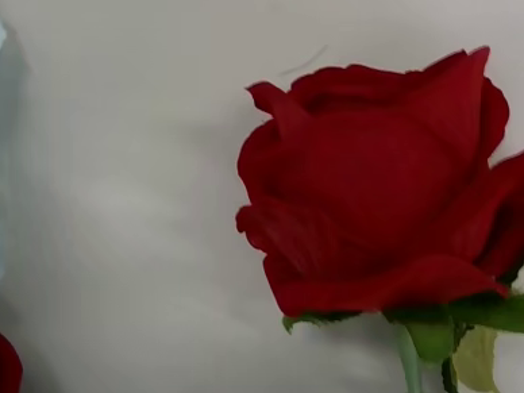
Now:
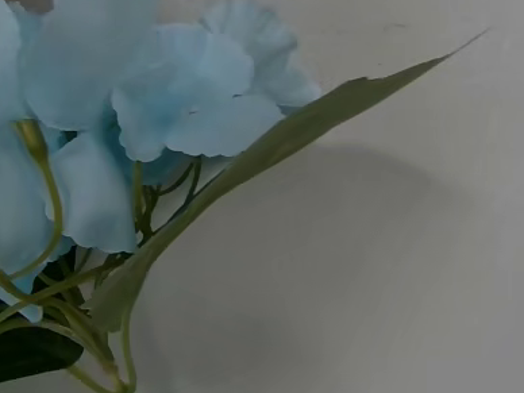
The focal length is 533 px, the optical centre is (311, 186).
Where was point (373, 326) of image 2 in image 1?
out of view
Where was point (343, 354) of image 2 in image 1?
out of view
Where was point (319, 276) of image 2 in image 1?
out of view
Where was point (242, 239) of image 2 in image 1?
out of view
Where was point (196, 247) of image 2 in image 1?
out of view
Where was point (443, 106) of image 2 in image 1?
out of view
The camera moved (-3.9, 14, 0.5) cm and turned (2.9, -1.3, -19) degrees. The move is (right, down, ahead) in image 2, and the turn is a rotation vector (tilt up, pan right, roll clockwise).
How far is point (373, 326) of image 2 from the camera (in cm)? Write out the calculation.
Same point in image 1: out of view, so can't triangulate
Depth ≈ 17.2 cm
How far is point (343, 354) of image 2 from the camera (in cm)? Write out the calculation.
Same point in image 1: out of view, so can't triangulate
Depth ≈ 17.2 cm
